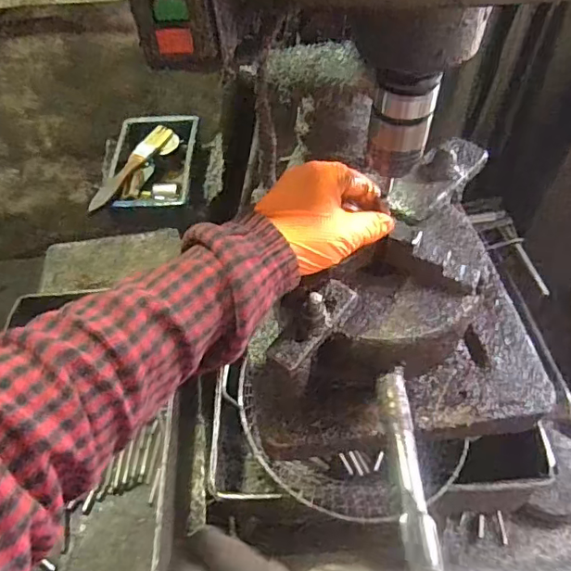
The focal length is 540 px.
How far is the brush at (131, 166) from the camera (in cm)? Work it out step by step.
Opposite edges: (87, 208), (176, 135)
Physical size parallel to the image plane ≈ 13.4 cm
Apparent size = √((176 − 87)² + (208 − 135)²) = 115 px
Depth = focal length × physical size ÷ apparent size = 540 × 13.4 ÷ 115 = 62.9 cm
